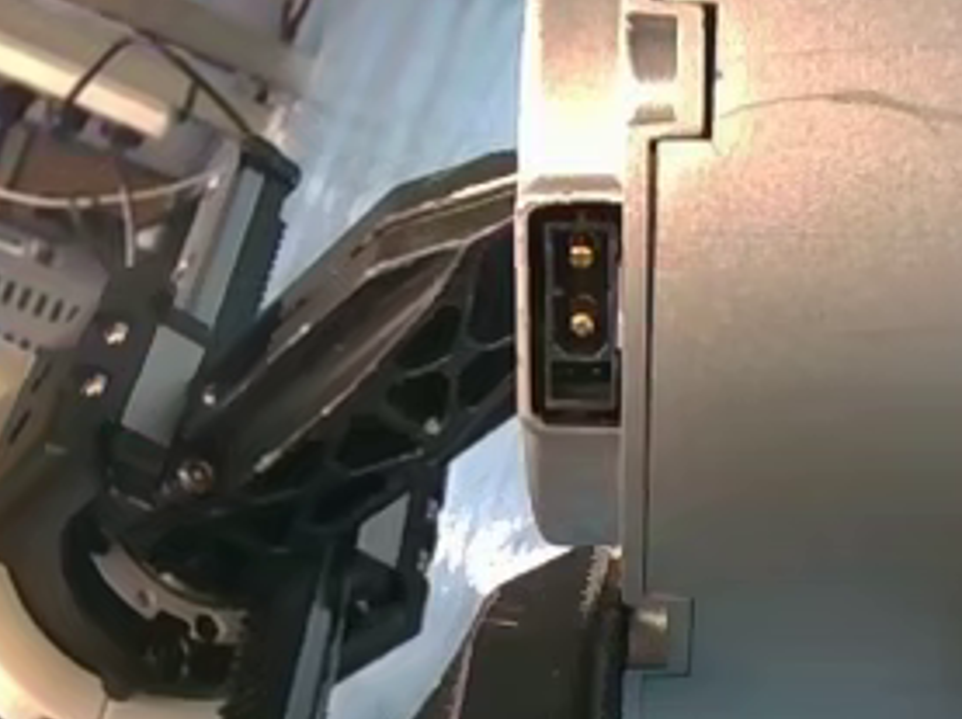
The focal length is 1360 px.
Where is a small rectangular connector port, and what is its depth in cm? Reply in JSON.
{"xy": [574, 234], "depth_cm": 8.4}
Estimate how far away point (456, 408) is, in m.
0.140
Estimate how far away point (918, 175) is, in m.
0.080
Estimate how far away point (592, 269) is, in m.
0.085
